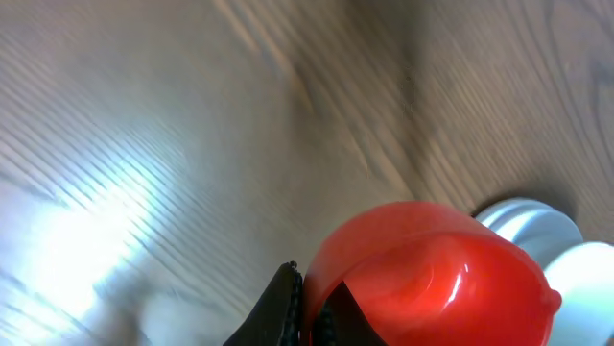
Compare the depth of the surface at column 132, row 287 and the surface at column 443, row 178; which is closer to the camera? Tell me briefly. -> Pretty sure it's the surface at column 132, row 287.
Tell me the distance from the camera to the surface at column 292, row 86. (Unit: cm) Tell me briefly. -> Around 25.3 centimeters.
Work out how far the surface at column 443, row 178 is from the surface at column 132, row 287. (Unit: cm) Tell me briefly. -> Straight line: 29.5 centimeters.
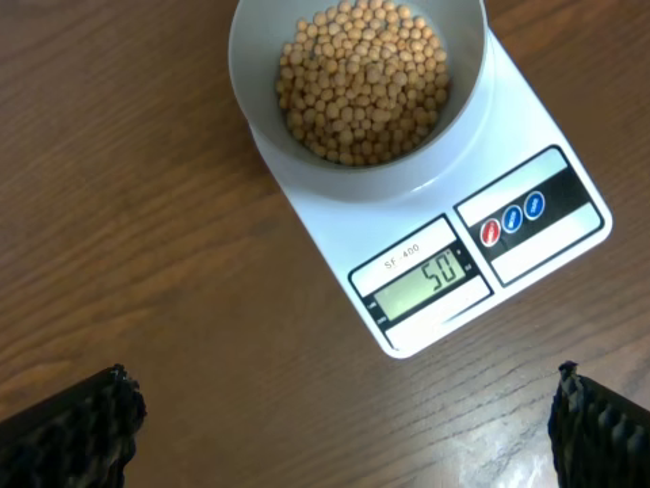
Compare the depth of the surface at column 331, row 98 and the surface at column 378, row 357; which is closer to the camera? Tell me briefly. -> Pretty sure it's the surface at column 331, row 98.
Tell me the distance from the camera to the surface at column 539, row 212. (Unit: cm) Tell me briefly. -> Around 24.2 centimeters.
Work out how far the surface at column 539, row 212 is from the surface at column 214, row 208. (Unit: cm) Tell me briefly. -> Straight line: 20.3 centimeters.
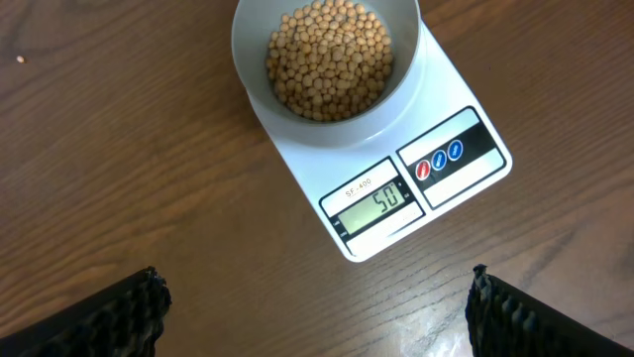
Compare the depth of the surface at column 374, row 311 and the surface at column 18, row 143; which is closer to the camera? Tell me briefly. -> Pretty sure it's the surface at column 374, row 311.
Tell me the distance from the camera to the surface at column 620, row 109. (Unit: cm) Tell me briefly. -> Around 24.9 centimeters.
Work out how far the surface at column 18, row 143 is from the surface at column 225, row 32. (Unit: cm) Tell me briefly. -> Straight line: 24.4 centimeters.
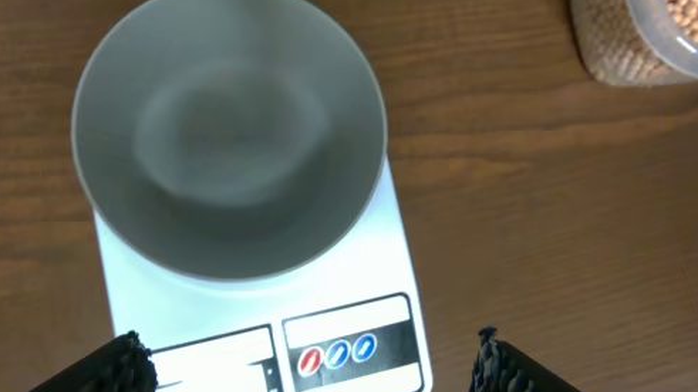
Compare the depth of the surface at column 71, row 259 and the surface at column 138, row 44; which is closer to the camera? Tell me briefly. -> Pretty sure it's the surface at column 138, row 44.
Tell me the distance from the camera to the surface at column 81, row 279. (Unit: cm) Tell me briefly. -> Around 22.9 centimeters.
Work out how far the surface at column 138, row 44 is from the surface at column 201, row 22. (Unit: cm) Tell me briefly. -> Straight line: 2.8 centimeters.
